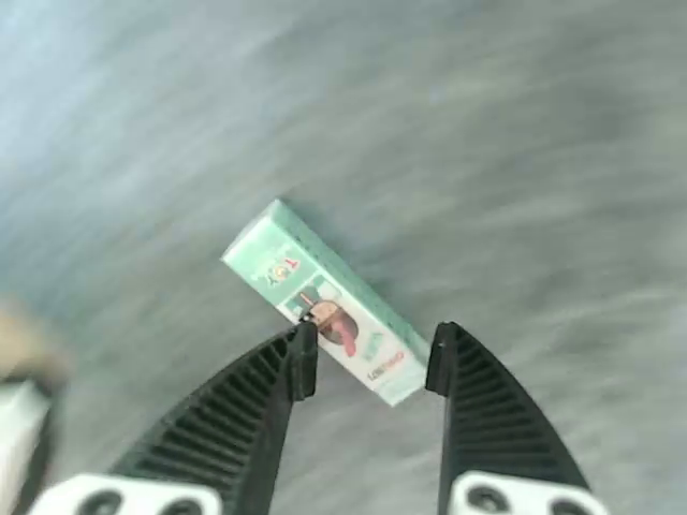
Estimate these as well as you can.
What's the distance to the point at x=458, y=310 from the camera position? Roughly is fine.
It's roughly 0.13 m from the lens.
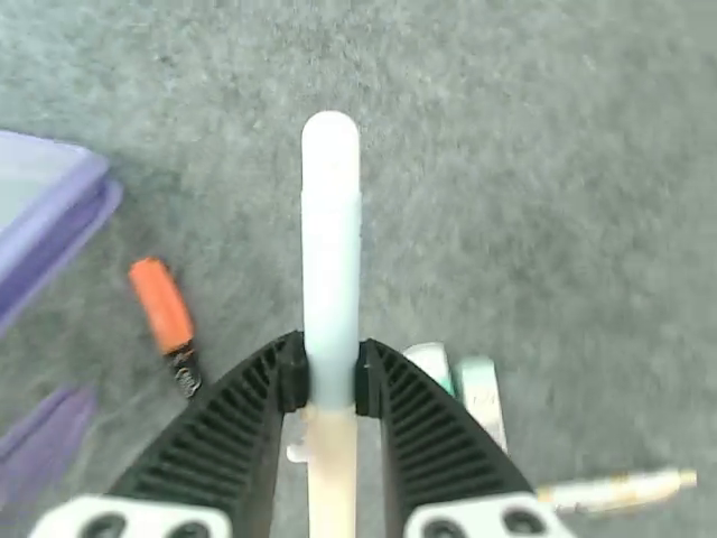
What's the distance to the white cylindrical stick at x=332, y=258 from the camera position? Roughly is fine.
It's roughly 0.11 m from the lens.
